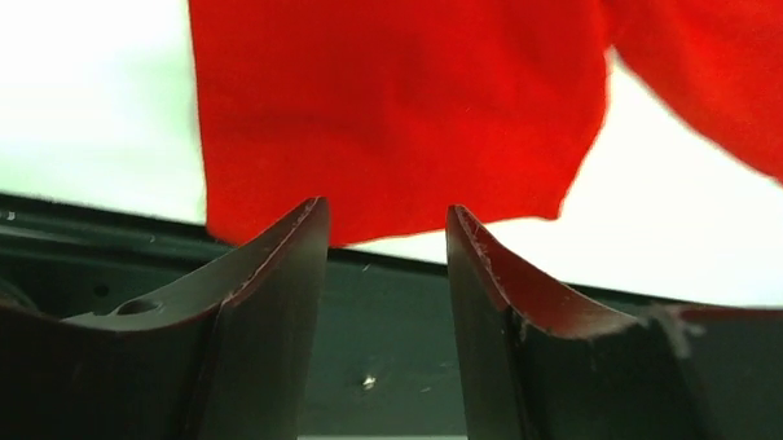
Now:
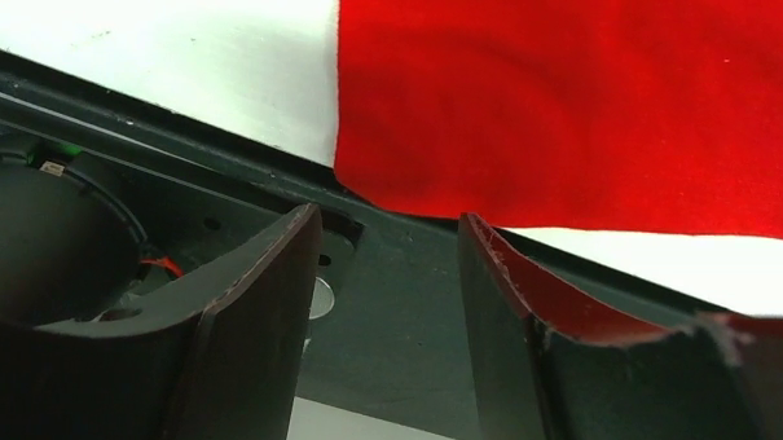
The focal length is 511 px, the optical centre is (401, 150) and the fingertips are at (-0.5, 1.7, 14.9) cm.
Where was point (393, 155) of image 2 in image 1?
[253, 204]
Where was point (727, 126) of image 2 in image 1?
[479, 149]
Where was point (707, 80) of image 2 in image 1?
[458, 124]
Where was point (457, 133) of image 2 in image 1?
[299, 181]
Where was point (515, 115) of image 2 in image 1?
[339, 163]
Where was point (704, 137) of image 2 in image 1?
[466, 159]
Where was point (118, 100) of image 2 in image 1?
out of view
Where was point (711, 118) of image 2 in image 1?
[467, 146]
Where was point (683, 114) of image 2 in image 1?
[450, 146]
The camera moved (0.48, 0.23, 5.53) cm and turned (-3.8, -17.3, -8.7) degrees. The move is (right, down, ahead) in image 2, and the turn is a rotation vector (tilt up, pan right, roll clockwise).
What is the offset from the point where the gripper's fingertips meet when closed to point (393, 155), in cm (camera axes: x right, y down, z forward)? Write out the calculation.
Same point in image 1: (253, 204)
Lens distortion: small
Corrected for the turn = (253, 204) rotated by (3.8, 17.3, 8.7) degrees = (407, 158)
Parallax in x = 407 - 393 = 14 px
Pixels from centre = 407 - 401 = 6 px
Depth = (focal length × move right - pixels from centre × move ahead) / parallax = (511 × 0.48 - 6 × 5.53) / 14 = (245.28 - 33.18) / 14 = 212.1 / 14 = 15.2 cm
Right of the camera = (x - centre x) × depth / focal length = (393 - 401) × 15.2 / 511 = -0.2 cm
Down from the camera = (y - centre y) × depth / focal length = (155 - 150) × 15.2 / 511 = 0.1 cm
Offset = (right, down, depth) - fingertips = (-0.2, 0.1, 15.2) - (-0.5, 1.7, 14.9) = (0.3, -1.6, 0.3) cm
Is that point where the fingertips would close? maybe
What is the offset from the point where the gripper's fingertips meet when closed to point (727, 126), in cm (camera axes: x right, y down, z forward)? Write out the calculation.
Same point in image 1: (479, 149)
Lens distortion: small
Corrected for the turn = (479, 149) rotated by (3.8, 17.3, 8.7) degrees = (652, 139)
Parallax in x = 652 - 727 = -75 px
Pixels from centre = 652 - 401 = 251 px
Depth = (focal length × move right - pixels from centre × move ahead) / parallax = (511 × 0.48 - 251 × 5.53) / (-75) = (245.28 - 1388.03) / (-75) = -1142.75 / (-75) = 15.2 cm
Right of the camera ≈ 9.9 cm
Down from the camera ≈ -0.7 cm
Offset = (right, down, depth) - fingertips = (9.9, -0.7, 15.2) - (-0.5, 1.7, 14.9) = (10.4, -2.4, 0.3) cm
Is that point where the fingertips would close? no
